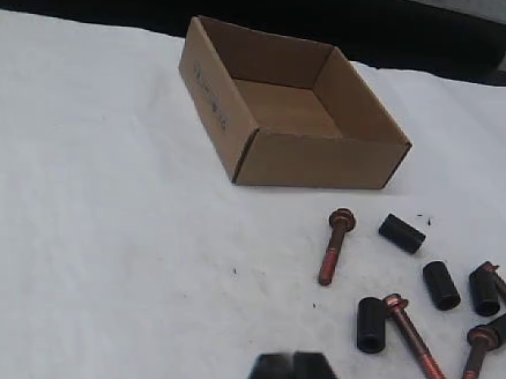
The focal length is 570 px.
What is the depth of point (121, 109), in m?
0.425
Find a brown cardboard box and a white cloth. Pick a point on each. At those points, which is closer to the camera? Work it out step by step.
Brown cardboard box: pixel (291, 118), depth ~ 51.8 cm
White cloth: pixel (104, 287), depth ~ 30.7 cm
Comparison: 30.7 < 51.8
Closer to the camera: white cloth
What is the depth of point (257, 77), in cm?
53.6
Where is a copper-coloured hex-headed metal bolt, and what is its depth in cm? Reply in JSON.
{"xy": [394, 303], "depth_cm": 37.5}
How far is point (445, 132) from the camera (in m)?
0.622
